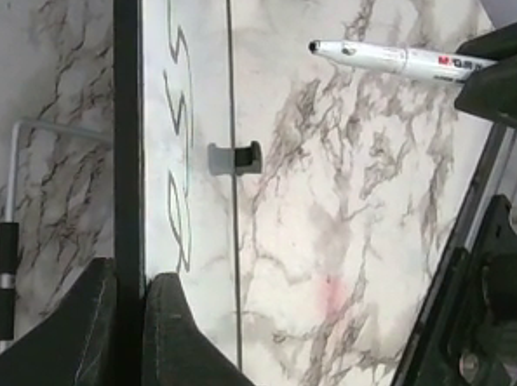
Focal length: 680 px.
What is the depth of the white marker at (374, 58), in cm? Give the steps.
Real size ≈ 5.3 cm
Endpoints: (310, 49), (474, 72)
Size in pixels = √((474 − 310)² + (72 − 49)²) = 166 px
Depth = focal length × real size / size in pixels = 680 × 5.3 / 166 = 21.7 cm
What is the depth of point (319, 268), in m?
0.502
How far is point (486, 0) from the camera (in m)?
0.758
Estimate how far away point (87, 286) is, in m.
0.131
